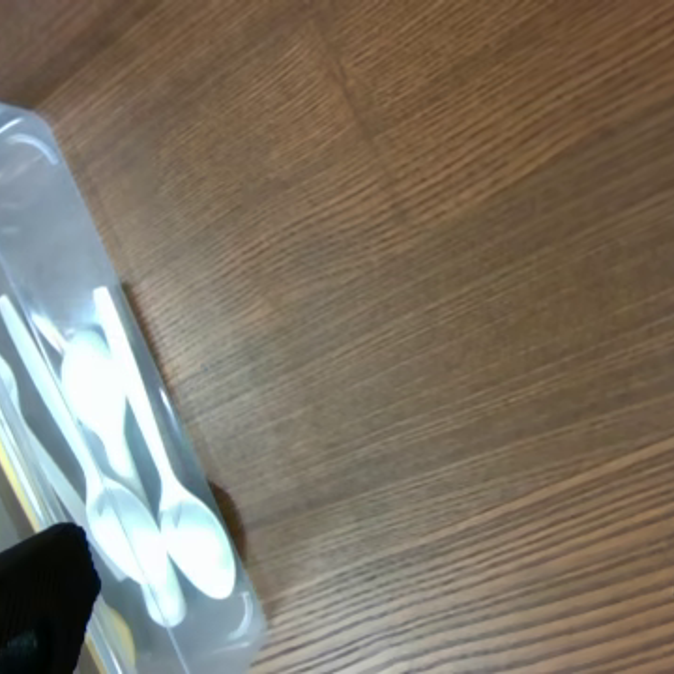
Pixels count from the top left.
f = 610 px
The side of the gripper that the white plastic utensil near (197, 545) is on is the left.
